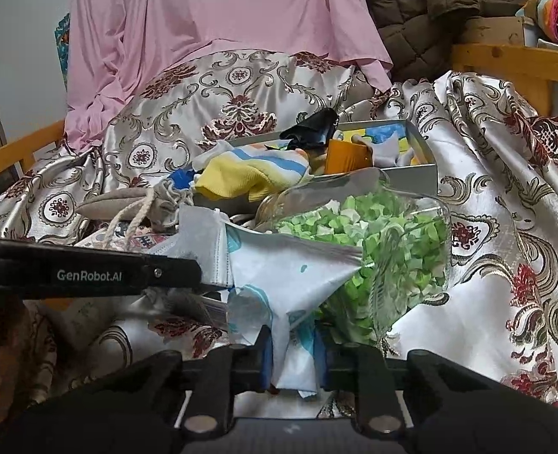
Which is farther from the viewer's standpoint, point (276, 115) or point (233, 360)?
point (276, 115)

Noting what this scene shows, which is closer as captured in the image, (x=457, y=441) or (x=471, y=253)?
(x=457, y=441)

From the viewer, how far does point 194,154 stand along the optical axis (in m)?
0.591

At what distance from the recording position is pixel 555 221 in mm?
175

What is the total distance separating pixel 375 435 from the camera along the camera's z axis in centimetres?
5.0

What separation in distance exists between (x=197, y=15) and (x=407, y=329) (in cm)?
112.2

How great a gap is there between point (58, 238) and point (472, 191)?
20.44 inches

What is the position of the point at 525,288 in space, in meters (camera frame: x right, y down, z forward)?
(0.161, 0.036, 0.156)

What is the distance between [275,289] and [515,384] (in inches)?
5.48

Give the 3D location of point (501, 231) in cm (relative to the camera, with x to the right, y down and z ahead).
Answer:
(17.0, -0.1, 19.6)

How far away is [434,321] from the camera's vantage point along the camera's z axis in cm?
15.4

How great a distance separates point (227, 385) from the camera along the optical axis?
0.070 m

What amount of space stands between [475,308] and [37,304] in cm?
31.3

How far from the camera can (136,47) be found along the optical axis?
3.003ft

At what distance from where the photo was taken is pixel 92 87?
0.967m

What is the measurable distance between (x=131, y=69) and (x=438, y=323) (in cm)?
117.2

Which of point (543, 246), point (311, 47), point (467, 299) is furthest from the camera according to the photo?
point (311, 47)

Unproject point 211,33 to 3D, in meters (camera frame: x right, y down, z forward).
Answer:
(-0.231, -0.654, 0.897)

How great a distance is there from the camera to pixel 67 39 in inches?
36.15

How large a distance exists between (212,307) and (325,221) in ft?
0.337

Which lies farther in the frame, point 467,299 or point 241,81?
point 241,81

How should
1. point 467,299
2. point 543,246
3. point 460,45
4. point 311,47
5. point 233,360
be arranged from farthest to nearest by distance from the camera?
point 311,47 > point 460,45 > point 543,246 > point 467,299 > point 233,360

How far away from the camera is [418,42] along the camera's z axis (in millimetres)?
625
